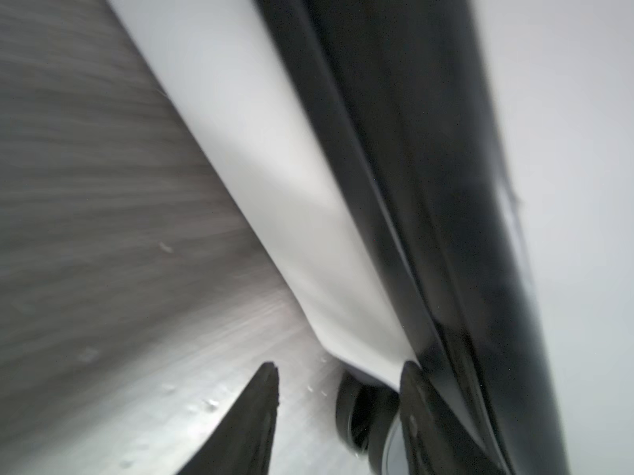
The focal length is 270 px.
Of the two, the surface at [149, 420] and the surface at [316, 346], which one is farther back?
the surface at [316, 346]

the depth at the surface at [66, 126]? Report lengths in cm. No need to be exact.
10 centimeters

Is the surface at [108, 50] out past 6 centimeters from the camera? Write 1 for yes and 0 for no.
1

